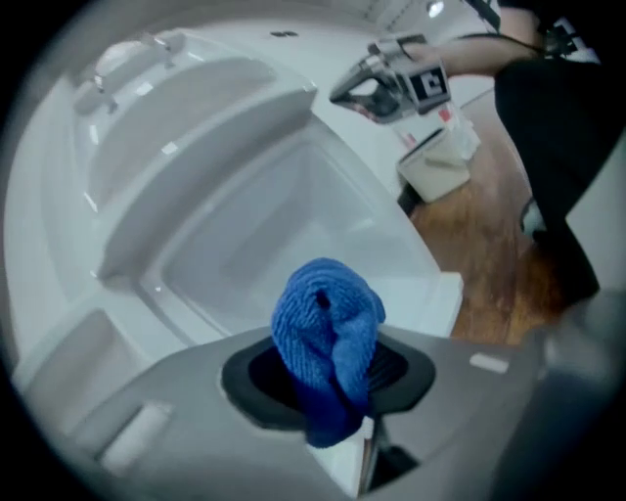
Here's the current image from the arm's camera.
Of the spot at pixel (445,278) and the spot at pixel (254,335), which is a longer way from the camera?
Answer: spot at pixel (445,278)
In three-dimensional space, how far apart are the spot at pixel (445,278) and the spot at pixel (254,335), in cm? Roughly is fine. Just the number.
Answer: 32
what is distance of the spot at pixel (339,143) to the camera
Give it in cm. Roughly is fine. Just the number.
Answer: 18
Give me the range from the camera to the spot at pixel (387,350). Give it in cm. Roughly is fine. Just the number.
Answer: 6
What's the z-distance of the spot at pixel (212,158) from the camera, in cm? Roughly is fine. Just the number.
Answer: 10
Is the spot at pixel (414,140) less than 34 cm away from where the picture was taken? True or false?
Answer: False
